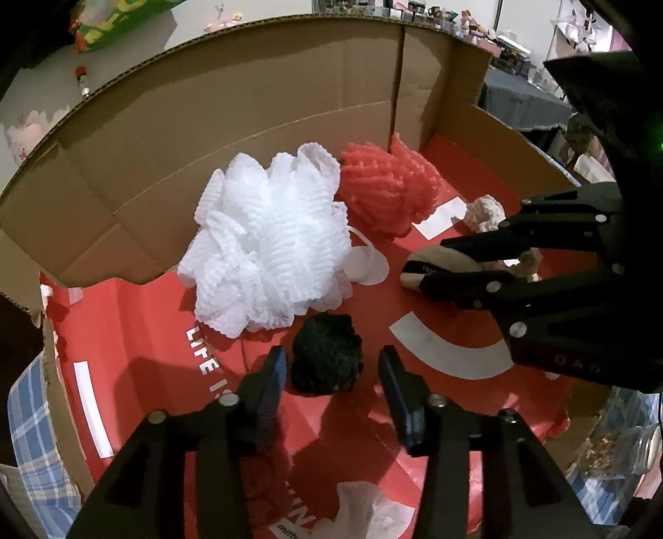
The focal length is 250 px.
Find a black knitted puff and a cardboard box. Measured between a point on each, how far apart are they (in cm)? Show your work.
Black knitted puff: at (327, 365), depth ≈ 10.4 cm
Cardboard box: at (201, 115), depth ≈ 9.8 cm
Difference in the image plane ≈ 14.1 cm
Depth difference = 10.4 - 9.8 = 0.6 cm
Total distance = √(difference in the image plane² + depth difference²) = √(14.1² + 0.6²) = 14.1 cm
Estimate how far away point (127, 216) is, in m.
0.111
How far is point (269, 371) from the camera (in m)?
0.098
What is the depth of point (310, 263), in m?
0.112
